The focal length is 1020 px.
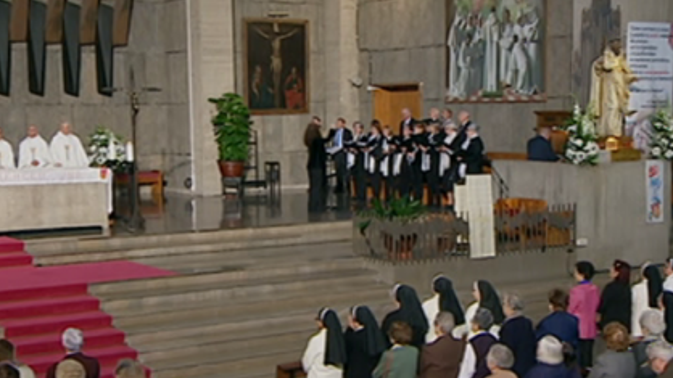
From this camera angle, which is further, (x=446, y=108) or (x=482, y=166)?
(x=446, y=108)

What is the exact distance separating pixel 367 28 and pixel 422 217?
897 cm

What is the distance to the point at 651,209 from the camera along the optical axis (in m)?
15.3

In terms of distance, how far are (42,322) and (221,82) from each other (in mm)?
9722

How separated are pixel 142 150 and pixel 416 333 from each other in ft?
43.5

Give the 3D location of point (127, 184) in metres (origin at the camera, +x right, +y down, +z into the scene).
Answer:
(-3.76, -0.08, 18.56)

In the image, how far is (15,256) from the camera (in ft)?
42.9

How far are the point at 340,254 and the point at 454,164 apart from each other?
3380mm

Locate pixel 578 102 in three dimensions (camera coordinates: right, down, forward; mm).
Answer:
(3928, -1407, 16582)

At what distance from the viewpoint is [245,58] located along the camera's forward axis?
68.0 ft

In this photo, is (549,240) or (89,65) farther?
(89,65)

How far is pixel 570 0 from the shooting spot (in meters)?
17.2

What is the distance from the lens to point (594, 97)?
50.7 feet

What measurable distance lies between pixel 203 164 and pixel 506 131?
19.6 feet

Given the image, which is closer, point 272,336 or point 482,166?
point 272,336

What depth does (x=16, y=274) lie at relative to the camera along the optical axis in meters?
12.6

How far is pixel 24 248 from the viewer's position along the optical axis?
13.3 meters

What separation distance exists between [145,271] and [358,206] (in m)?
5.24

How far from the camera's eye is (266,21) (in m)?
21.0

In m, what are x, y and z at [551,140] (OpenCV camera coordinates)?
(3.42, -0.77, 16.26)

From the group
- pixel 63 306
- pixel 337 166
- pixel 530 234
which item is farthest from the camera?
pixel 337 166

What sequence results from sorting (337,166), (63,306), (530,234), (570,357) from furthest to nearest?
(337,166), (530,234), (63,306), (570,357)

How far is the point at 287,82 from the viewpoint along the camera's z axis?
21.4 meters
